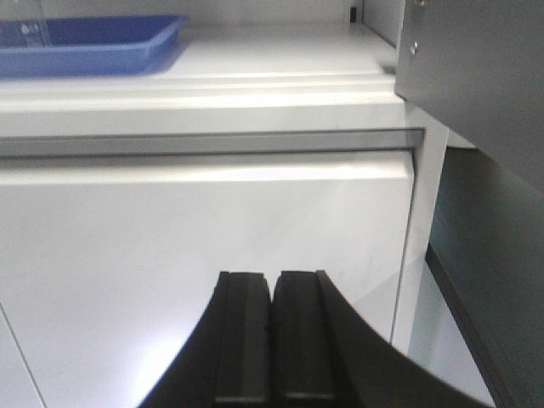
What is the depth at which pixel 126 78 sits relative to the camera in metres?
0.417

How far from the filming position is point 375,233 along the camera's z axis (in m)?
0.410

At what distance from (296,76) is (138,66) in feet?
0.520

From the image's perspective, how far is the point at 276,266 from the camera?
426mm

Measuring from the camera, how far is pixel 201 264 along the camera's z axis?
1.396ft

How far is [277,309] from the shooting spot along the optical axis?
0.093 metres

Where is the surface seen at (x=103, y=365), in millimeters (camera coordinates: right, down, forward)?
(-199, 208, 499)

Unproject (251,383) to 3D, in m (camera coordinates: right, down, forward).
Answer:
(-0.004, 0.033, 0.072)

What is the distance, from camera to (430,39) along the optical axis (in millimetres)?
299

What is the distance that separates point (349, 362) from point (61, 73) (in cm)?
43.8

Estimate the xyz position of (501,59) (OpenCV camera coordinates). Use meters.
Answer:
(0.120, -0.068, 0.222)

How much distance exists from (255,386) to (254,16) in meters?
0.721

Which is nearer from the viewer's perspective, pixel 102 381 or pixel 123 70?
pixel 123 70

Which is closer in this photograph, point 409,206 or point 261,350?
point 261,350

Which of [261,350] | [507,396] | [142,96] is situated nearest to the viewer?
[261,350]

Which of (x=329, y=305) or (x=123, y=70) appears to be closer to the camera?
(x=329, y=305)

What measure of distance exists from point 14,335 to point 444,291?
45.8cm

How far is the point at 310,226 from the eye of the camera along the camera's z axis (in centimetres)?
40.5

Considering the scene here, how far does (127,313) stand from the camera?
0.458 meters

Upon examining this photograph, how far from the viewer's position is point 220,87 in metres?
0.382

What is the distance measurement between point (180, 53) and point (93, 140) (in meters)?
0.207

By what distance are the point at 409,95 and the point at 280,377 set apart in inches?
12.06

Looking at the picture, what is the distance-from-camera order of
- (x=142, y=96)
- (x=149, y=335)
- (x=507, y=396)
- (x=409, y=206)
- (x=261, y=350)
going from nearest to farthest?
(x=261, y=350) < (x=507, y=396) < (x=142, y=96) < (x=409, y=206) < (x=149, y=335)
